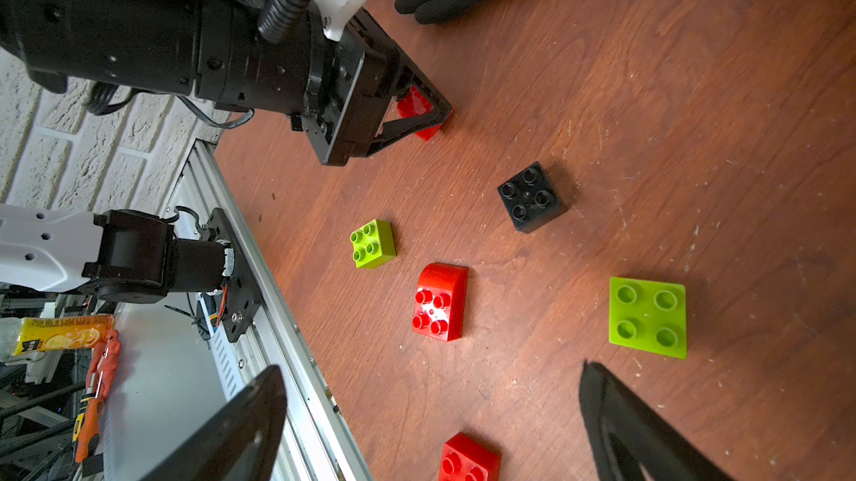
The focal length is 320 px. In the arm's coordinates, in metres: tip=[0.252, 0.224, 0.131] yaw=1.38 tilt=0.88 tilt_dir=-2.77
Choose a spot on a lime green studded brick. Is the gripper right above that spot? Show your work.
Lime green studded brick: at (647, 314)
Spot straight below the gripper: (545, 336)
Offset right in the picture ≈ 0.054 m
Offset up in the picture ≈ 0.016 m
Picture right, in the arm's axes = (cos(yaw), sin(yaw)) = (cos(1.38), sin(1.38)) = (0.190, 0.982)
Picture up, in the arm's axes = (-sin(yaw), cos(yaw)) = (-0.982, 0.190)
Move = offset right × picture right + offset up × picture up = 0.054 × (0.190, 0.982) + 0.016 × (-0.982, 0.190) = (-0.005, 0.056) m
Goal = tip + move = (0.252, 0.224) + (-0.005, 0.056) = (0.247, 0.280) m
Distance to move = √((-0.005)² + 0.056²) = 0.056 m
Lined up (within 0.02 m)? 0.056 ≥ 0.02, so no
